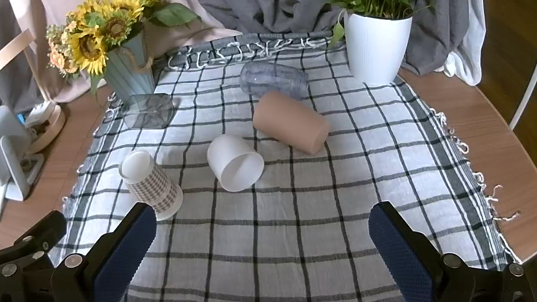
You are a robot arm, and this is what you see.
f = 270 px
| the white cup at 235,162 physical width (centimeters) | 6.0 |
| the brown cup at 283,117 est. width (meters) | 0.066 |
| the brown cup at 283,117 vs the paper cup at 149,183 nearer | paper cup |
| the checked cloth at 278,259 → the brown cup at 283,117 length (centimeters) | 20.1 |
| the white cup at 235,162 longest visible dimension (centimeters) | 8.4 |
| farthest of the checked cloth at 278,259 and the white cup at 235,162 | white cup |
